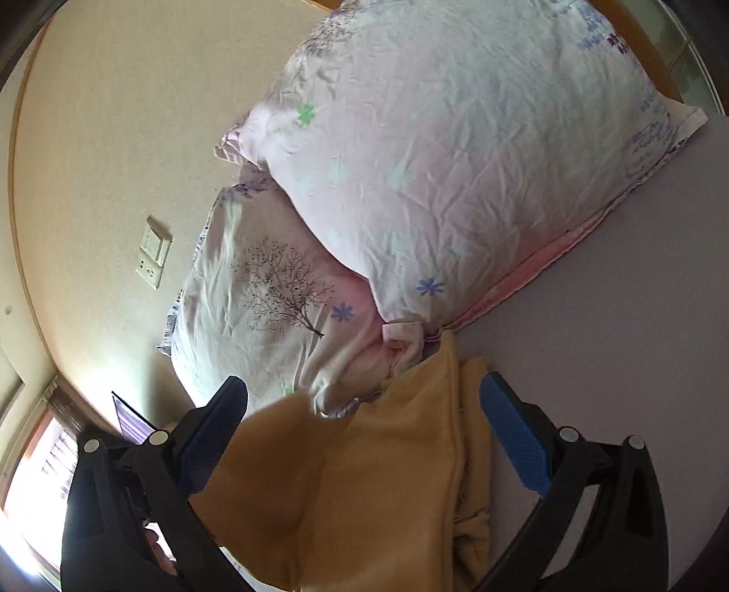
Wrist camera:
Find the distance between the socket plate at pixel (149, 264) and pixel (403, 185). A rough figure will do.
25 inches.
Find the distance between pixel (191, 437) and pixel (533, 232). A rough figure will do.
10 inches.
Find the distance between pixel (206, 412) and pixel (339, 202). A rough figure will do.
9 inches.
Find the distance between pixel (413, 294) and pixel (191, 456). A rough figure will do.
9 inches.
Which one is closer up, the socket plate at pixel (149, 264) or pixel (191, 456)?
Pixel (191, 456).
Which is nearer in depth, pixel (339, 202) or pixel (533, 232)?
Pixel (533, 232).
